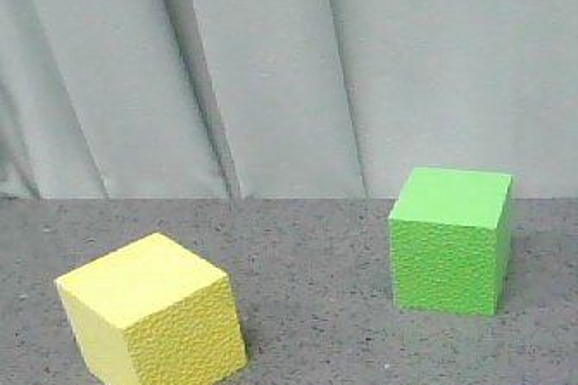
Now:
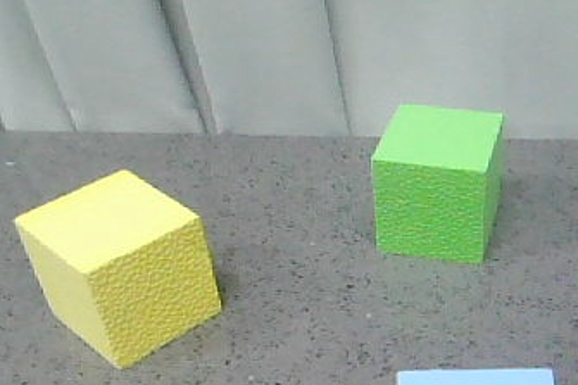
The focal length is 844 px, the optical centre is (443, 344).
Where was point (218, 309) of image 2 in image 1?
[244, 362]
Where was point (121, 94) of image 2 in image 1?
[152, 163]
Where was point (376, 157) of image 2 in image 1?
[392, 217]
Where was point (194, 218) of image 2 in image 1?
[222, 276]
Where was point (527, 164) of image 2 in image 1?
[535, 222]
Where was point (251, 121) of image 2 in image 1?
[273, 186]
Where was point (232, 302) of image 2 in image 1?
[256, 356]
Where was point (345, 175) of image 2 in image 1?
[363, 234]
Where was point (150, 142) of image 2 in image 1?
[179, 207]
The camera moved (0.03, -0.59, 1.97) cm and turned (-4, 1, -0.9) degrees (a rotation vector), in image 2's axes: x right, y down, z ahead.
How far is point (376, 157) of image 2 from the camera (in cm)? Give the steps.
In image 1: (392, 217)
Lens distortion: small
With the camera's turn undone = (392, 217) rotated by (4, -1, 0.9) degrees = (379, 155)
Disparity in x = 379 − 376 = 3 px, too small to triangulate
Depth by eye ≈ 43.5 cm
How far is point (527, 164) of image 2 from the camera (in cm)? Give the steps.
In image 1: (535, 222)
Lens distortion: small
With the camera's turn undone = (535, 222) rotated by (4, -1, 0.9) degrees = (524, 163)
Disparity in x = 524 − 527 = -3 px, too small to triangulate
Depth by eye ≈ 54.2 cm
